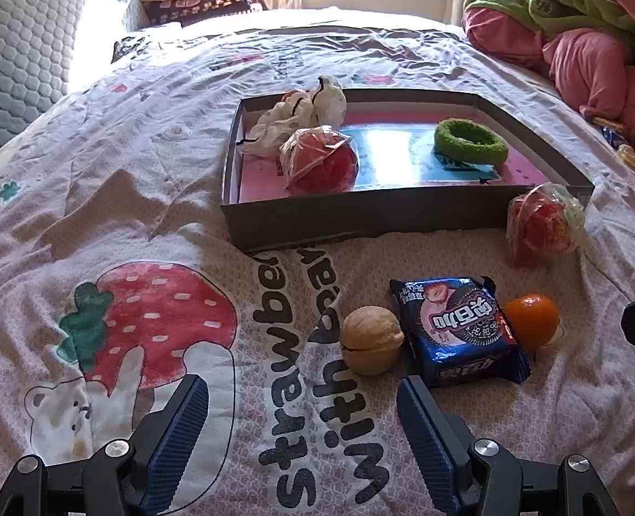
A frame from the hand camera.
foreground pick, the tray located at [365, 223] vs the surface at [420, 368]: The surface at [420, 368]
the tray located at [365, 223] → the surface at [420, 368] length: 10cm
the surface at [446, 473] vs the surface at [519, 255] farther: The surface at [519, 255]
